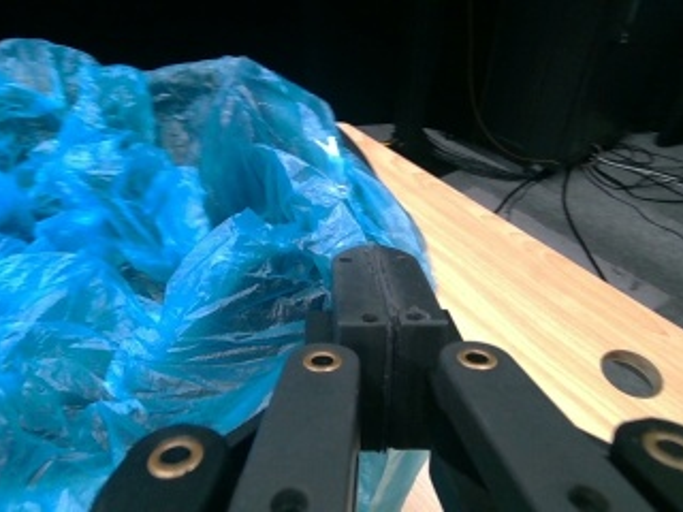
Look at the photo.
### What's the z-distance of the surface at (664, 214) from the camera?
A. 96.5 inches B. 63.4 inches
B.

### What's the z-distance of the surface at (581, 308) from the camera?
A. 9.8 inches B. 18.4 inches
B.

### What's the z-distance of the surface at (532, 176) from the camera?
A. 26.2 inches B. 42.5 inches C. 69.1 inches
C.

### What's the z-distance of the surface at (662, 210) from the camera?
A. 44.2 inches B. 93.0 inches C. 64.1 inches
C.

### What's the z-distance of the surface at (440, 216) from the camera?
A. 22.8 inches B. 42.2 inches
A.

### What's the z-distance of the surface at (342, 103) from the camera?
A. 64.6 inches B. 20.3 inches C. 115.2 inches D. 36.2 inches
A.

